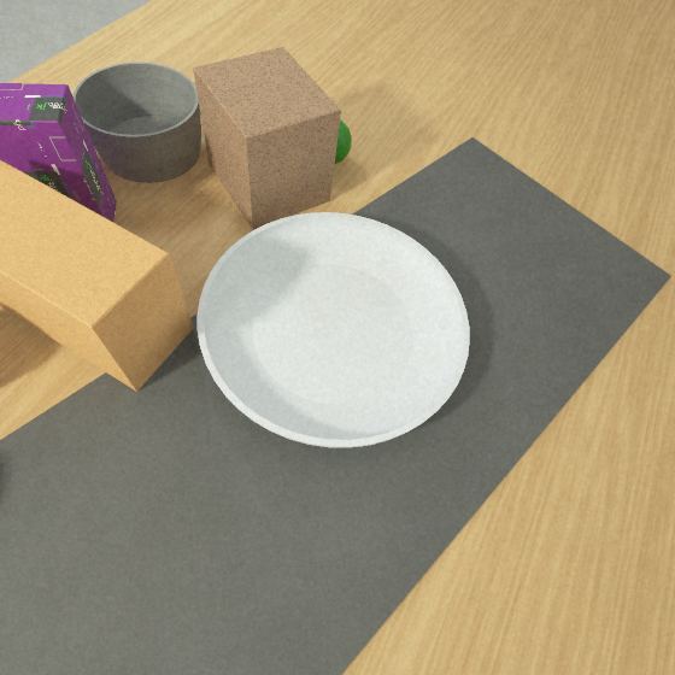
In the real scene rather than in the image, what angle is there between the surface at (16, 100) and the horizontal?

0 deg

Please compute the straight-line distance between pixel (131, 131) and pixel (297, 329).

25.0cm

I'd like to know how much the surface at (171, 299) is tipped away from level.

90 deg

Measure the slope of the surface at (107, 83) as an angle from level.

85 deg

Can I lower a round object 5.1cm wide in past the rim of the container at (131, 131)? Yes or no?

yes

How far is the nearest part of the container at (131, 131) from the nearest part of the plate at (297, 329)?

10.2cm

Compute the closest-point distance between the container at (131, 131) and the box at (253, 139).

0.6cm

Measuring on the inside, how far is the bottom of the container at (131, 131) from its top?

4.5cm

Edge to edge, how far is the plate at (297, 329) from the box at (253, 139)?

2.0cm

